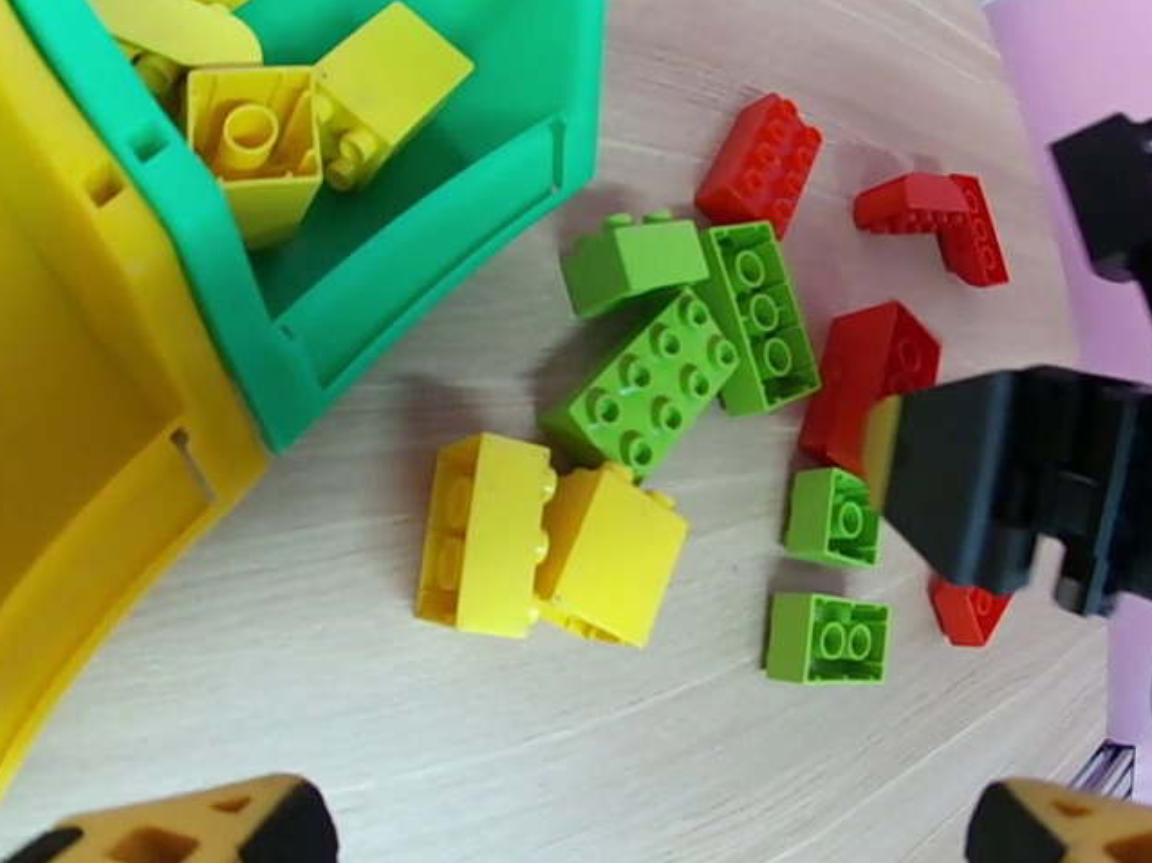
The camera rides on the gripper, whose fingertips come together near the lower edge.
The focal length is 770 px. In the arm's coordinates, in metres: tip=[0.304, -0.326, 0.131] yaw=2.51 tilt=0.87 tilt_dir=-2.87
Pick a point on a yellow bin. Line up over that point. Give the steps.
Yellow bin: pixel (85, 430)
Going straight down, the gripper lands at: (378, 698)
Gap right in the picture ≈ -0.083 m
Gap up in the picture ≈ 0.063 m
Picture right, in the arm's axes = (cos(yaw), sin(yaw)) = (cos(2.51), sin(2.51)) = (-0.807, 0.590)
Picture up, in the arm's axes = (-sin(yaw), cos(yaw)) = (-0.590, -0.807)
Move = gap right × picture right + gap up × picture up = -0.083 × (-0.807, 0.590) + 0.063 × (-0.590, -0.807) = (0.030, -0.100) m
New position = tip + move = (0.304, -0.326) + (0.030, -0.100) = (0.334, -0.426) m
Length of the move = √(0.030² + (-0.100)²) = 0.104 m
Lined up before moving (within 0.02 m)? 0.104 ≥ 0.02, so no
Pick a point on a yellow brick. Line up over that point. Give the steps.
Yellow brick: pixel (486, 540)
Going straight down, the gripper lands at: (378, 698)
Gap right in the picture ≈ 0.018 m
Gap up in the picture ≈ 0.043 m
Picture right, in the arm's axes = (cos(yaw), sin(yaw)) = (cos(2.51), sin(2.51)) = (-0.807, 0.590)
Picture up, in the arm's axes = (-sin(yaw), cos(yaw)) = (-0.590, -0.807)
Move = gap right × picture right + gap up × picture up = 0.018 × (-0.807, 0.590) + 0.043 × (-0.590, -0.807) = (-0.040, -0.024) m
New position = tip + move = (0.304, -0.326) + (-0.040, -0.024) = (0.264, -0.350) m
Length of the move = √((-0.040)² + (-0.024)²) = 0.047 m
Lined up before moving (within 0.02 m)? 0.047 ≥ 0.02, so no
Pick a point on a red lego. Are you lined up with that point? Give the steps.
Red lego: pixel (757, 179)
Going straight down, the gripper lands at: (378, 698)
Gap right in the picture ≈ 0.117 m
Gap up in the picture ≈ 0.175 m
Picture right, in the arm's axes = (cos(yaw), sin(yaw)) = (cos(2.51), sin(2.51)) = (-0.807, 0.590)
Picture up, in the arm's axes = (-sin(yaw), cos(yaw)) = (-0.590, -0.807)
Move = gap right × picture right + gap up × picture up = 0.117 × (-0.807, 0.590) + 0.175 × (-0.590, -0.807) = (-0.198, -0.072) m
New position = tip + move = (0.304, -0.326) + (-0.198, -0.072) = (0.106, -0.398) m
Length of the move = √((-0.198)² + (-0.072)²) = 0.211 m
Lined up (within 0.02 m)? 0.211 ≥ 0.02, so no
